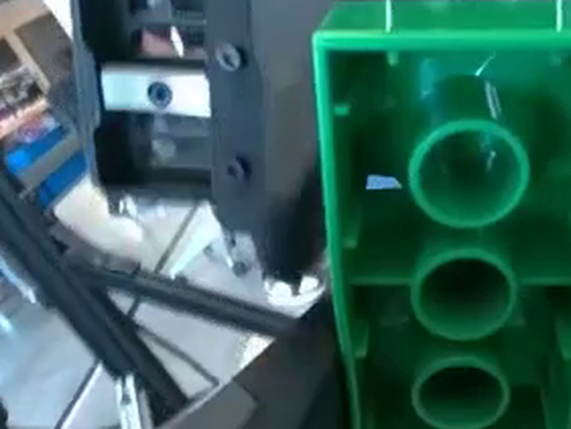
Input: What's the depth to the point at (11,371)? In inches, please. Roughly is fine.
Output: approximately 143 inches
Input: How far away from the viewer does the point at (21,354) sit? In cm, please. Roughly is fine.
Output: approximately 378 centimetres
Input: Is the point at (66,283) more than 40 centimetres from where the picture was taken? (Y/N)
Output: Y
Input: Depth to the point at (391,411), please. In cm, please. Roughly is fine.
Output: approximately 10 centimetres
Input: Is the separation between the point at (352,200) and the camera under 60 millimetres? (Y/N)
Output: N
